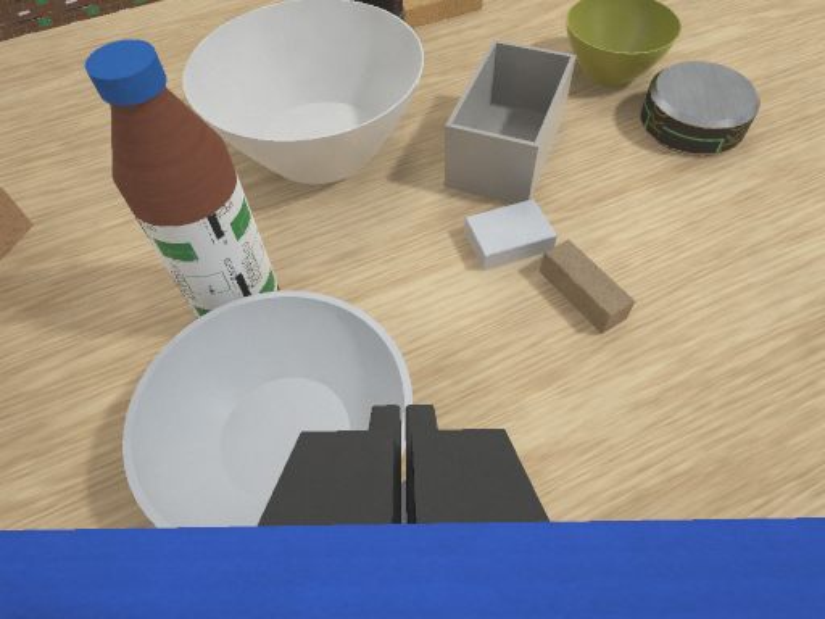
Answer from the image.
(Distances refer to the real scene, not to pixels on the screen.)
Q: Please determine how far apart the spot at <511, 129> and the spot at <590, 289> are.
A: 7in
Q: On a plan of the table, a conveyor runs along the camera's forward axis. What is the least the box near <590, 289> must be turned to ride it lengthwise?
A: 30 deg
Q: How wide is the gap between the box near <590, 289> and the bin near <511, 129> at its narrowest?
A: 2in
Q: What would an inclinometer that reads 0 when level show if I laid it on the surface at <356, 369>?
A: 44 deg
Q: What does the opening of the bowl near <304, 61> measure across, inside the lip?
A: 7in
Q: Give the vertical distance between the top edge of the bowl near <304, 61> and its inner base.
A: 3in
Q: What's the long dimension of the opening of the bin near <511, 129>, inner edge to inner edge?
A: 4in
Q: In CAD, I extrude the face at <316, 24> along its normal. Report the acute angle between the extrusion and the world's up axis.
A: 65 deg
